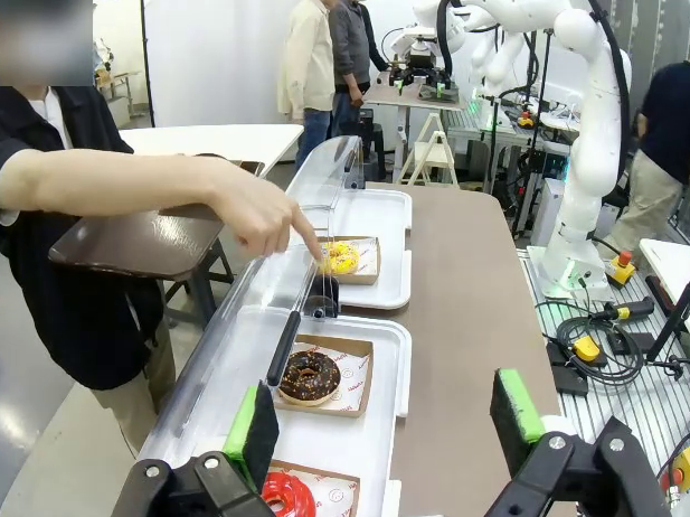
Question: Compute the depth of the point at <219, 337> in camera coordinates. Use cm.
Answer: 62.4 cm.

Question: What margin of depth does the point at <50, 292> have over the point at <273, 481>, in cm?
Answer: 9.5 cm.

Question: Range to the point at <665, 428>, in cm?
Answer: 61.7 cm.

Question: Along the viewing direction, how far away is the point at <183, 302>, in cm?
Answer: 194.8 cm.

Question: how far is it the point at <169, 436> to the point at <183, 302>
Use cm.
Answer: 159.5 cm.

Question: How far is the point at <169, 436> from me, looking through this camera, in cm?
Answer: 46.6 cm.

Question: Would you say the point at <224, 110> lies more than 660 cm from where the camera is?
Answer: No.

